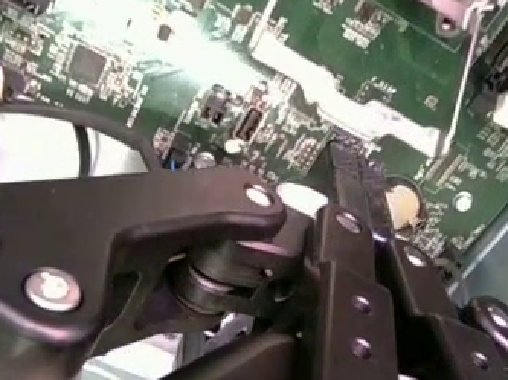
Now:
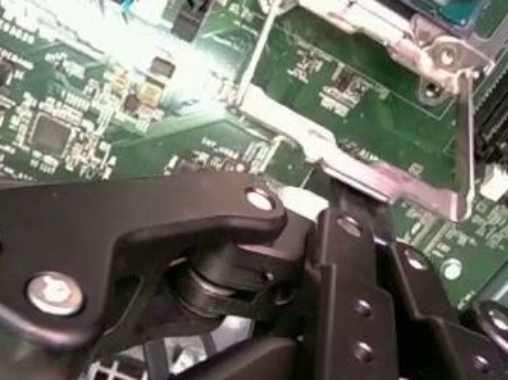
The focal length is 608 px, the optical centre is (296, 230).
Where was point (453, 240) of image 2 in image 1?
[465, 173]
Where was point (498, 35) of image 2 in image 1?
out of view
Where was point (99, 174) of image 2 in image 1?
[131, 104]
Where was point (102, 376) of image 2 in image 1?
hidden
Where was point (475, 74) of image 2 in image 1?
[489, 6]
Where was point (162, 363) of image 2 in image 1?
hidden
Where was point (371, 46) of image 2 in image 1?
out of view
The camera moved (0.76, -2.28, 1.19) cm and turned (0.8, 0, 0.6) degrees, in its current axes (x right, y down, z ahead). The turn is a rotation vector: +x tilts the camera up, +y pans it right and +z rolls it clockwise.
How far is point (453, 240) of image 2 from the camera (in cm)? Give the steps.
Same point in image 1: (465, 173)
Lens distortion: small
Corrected for the turn = (465, 173) rotated by (-0.8, 0, -0.6) degrees = (464, 180)
Shift in y = 180 - 240 = -60 px
Pixels from centre = 180 - 230 = -50 px
Depth = (focal length * move down - pixels from centre * move ahead) / shift = (608 * (-2.28) - (-50) * 1.19) / (-60) = (-1386.24 - (-59.5)) / (-60) = -1326.74 / (-60) = 22.1 cm
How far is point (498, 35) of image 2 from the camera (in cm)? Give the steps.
Same point in image 1: out of view, so can't triangulate
Depth by eye: about 18.0 cm
